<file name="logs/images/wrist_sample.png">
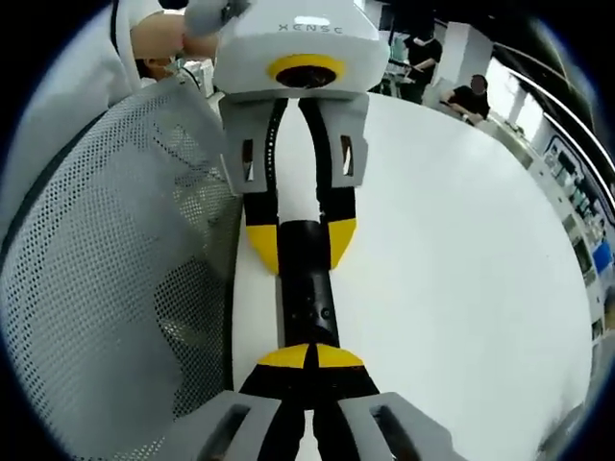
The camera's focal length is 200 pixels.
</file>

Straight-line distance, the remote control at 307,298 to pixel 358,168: 4.1 in.
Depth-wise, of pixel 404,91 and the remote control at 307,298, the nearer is the remote control at 307,298.
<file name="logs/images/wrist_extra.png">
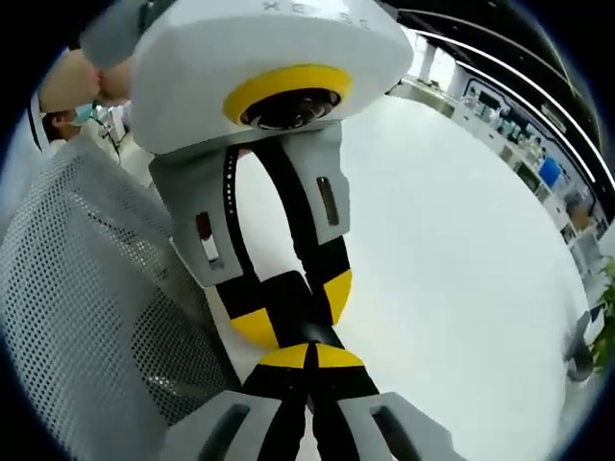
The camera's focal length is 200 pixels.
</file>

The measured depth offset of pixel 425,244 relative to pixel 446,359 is 3.0 in.
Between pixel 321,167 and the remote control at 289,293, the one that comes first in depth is pixel 321,167.
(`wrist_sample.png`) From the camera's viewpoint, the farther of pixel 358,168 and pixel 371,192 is pixel 371,192.
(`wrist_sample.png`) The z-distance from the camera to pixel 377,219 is 8.5 in.
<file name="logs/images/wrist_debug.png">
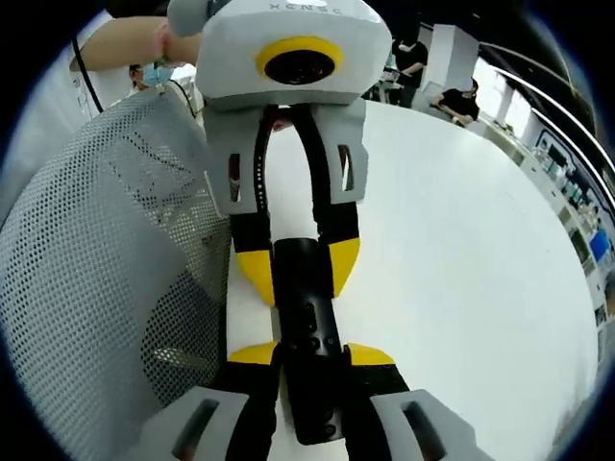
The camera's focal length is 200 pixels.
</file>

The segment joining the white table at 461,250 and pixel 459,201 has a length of 4.1 in.
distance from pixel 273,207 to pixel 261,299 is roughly 4.0 in
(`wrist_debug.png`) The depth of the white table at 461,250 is 7.6 in.
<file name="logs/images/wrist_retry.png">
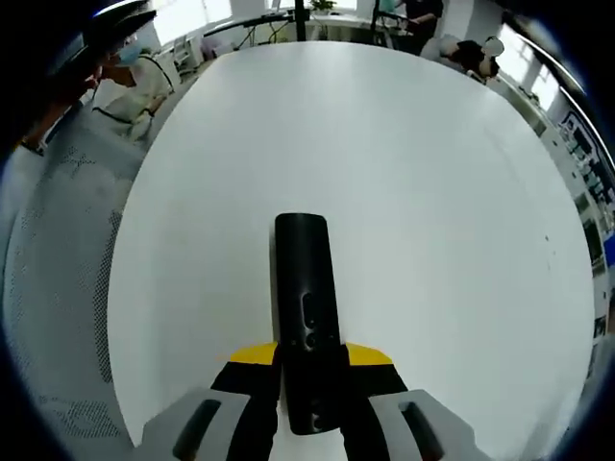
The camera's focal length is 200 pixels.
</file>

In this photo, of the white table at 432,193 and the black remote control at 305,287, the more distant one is the white table.
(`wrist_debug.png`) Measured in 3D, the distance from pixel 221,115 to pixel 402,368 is 8.4 in.
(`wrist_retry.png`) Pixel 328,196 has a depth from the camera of 6.8 in.
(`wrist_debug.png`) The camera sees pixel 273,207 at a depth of 8.4 in.
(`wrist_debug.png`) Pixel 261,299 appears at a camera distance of 6.2 in.
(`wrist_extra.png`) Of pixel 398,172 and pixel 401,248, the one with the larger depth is pixel 398,172.
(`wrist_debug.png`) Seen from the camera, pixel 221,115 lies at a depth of 3.6 in.
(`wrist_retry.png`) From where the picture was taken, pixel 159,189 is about 7.3 in away.
